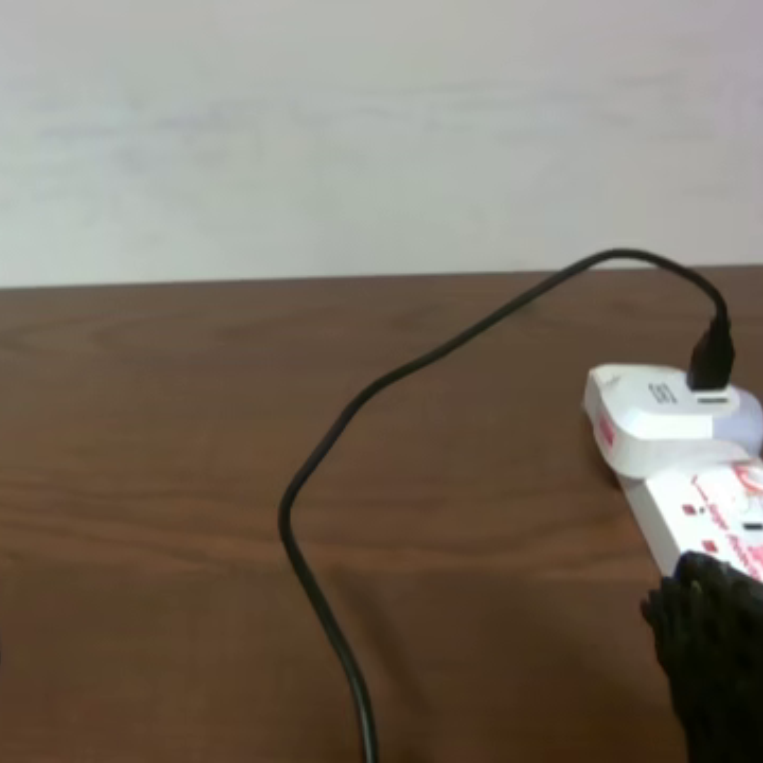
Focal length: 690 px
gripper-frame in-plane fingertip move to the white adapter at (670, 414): right: 166 millimetres, down: 72 millimetres
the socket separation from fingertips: 279 millimetres
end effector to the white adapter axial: 205 millimetres
